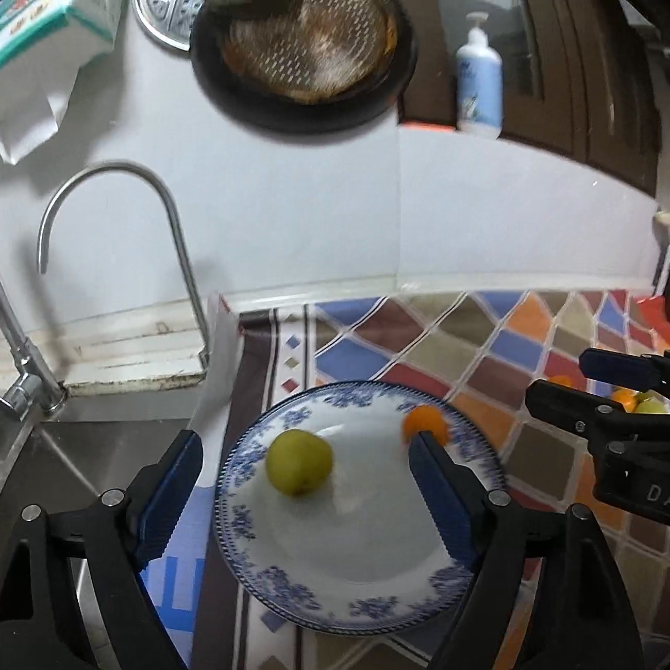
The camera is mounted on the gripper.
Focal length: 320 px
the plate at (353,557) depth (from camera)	7 inches
